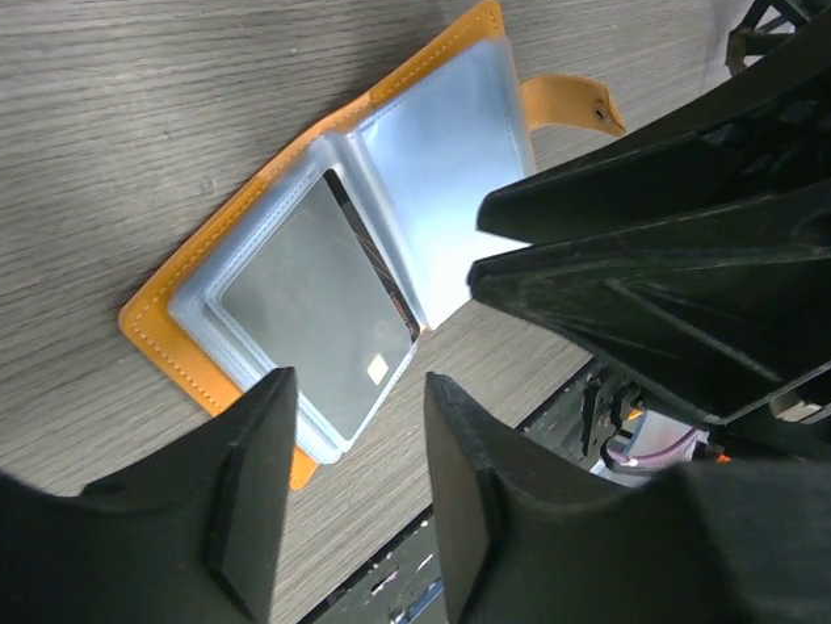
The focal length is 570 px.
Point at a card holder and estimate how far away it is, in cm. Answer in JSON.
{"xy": [341, 243], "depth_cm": 18.2}
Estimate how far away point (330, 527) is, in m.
0.244
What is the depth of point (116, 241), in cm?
14.3
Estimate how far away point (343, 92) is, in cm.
18.0
